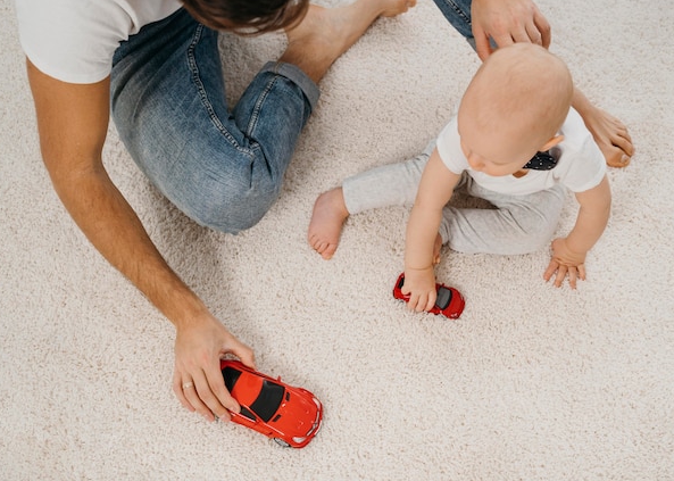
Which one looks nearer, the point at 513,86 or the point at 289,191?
the point at 513,86

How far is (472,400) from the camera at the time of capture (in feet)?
3.61

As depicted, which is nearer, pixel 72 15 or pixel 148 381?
pixel 72 15

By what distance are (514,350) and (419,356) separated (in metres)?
0.16

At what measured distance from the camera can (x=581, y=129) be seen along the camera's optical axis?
918 mm

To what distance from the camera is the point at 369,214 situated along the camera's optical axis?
48.0 inches

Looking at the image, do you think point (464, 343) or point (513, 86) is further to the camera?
point (464, 343)

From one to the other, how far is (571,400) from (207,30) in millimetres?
851

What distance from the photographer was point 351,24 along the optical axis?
50.8 inches

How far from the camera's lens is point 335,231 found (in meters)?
1.17

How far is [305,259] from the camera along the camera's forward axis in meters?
1.20

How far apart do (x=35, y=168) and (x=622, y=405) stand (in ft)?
3.70

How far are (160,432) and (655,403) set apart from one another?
2.67ft

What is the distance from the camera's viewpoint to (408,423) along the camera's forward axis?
1092mm

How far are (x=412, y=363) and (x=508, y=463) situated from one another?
219 millimetres

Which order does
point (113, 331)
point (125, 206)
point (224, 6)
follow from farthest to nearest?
1. point (113, 331)
2. point (125, 206)
3. point (224, 6)

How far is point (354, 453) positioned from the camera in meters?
1.08

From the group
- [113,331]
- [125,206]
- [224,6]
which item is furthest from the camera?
[113,331]

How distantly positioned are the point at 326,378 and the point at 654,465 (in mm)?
539

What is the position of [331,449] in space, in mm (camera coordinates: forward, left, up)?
(1082, 9, -340)

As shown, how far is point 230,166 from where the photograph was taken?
3.42 feet

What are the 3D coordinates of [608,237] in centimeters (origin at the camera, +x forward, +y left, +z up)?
(117, -48, 1)

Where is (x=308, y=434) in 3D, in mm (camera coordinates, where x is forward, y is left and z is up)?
(1051, 45, -307)
